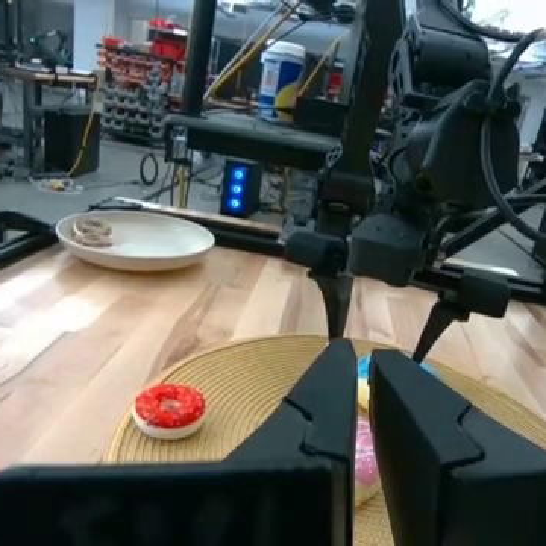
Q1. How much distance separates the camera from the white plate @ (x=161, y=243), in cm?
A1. 68.5

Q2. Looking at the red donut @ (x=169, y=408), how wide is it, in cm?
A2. 4.5

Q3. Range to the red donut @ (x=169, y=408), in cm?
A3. 33.1

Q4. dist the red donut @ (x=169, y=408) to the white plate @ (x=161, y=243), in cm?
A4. 39.8

